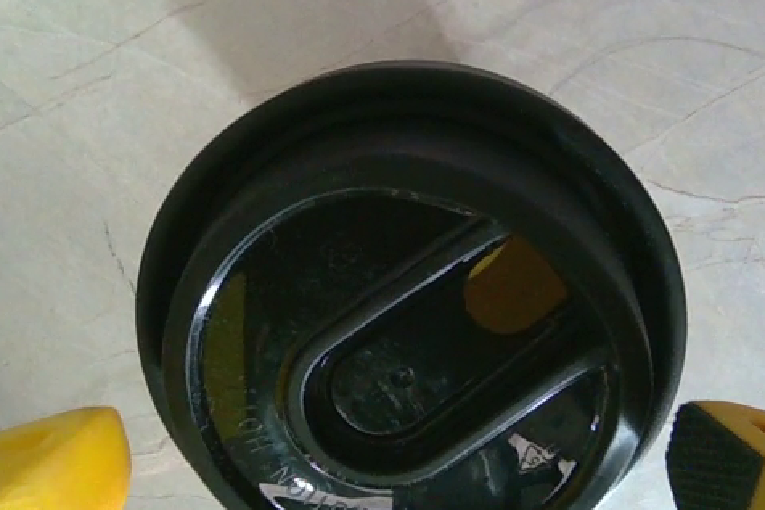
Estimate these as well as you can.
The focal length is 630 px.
Q1. How big a vertical shift, in the tool frame, aims the gripper at the black lid near <412, 312>? (Unit: cm) Count up as positive.
A1. 2.0

